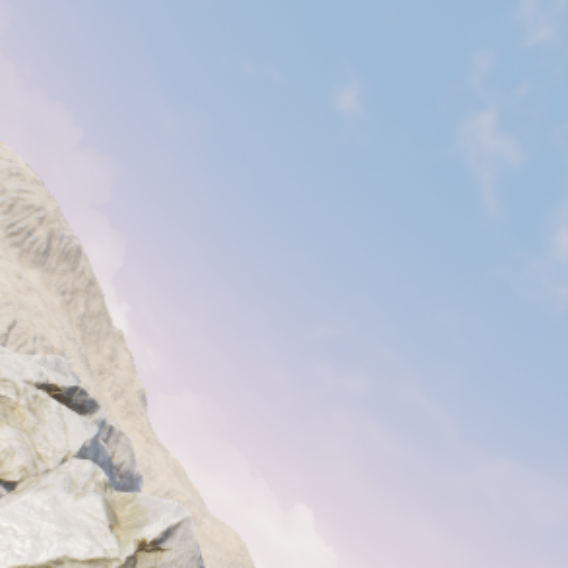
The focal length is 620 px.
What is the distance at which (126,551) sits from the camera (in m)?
21.7

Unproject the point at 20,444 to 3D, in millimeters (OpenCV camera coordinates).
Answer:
(-12017, 7437, 26999)

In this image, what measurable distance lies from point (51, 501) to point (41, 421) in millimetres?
8473

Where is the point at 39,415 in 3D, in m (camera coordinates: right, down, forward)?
(-12.54, 6.91, 30.66)

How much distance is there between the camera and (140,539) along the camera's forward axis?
2251 centimetres

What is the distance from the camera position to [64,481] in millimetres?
24219

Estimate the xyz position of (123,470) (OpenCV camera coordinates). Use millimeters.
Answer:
(-11320, 13174, 41359)

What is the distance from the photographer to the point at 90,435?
31844 millimetres

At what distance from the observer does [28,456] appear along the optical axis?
2660 centimetres

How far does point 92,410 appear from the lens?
3784cm

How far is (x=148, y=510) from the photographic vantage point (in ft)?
80.3

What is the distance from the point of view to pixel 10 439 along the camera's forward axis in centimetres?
2691

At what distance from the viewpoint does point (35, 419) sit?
98.0ft
